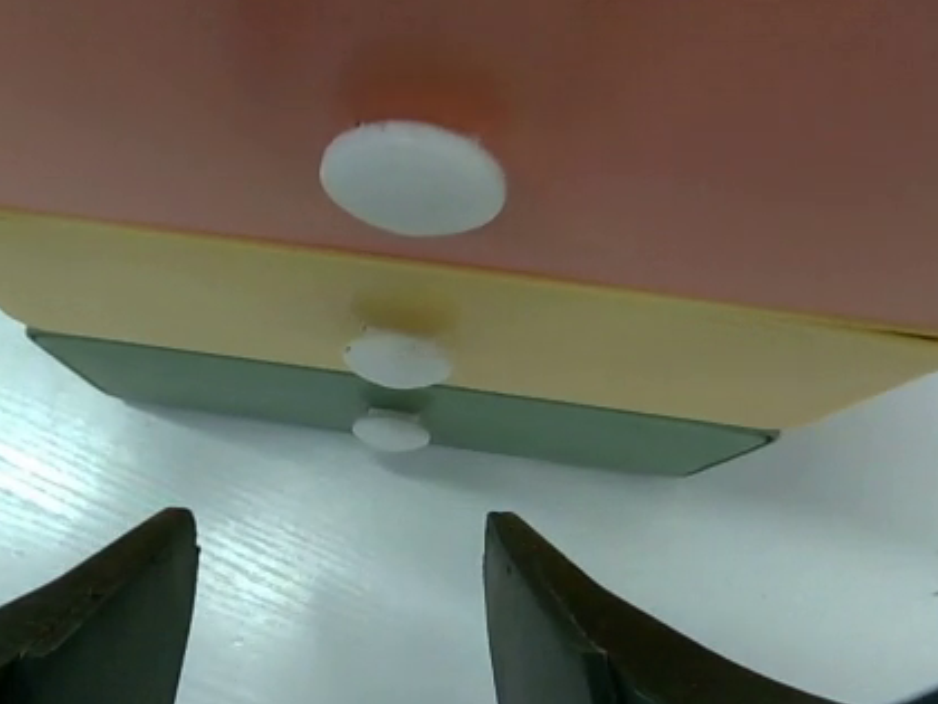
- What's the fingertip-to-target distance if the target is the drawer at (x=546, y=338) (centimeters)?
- 5.2 cm
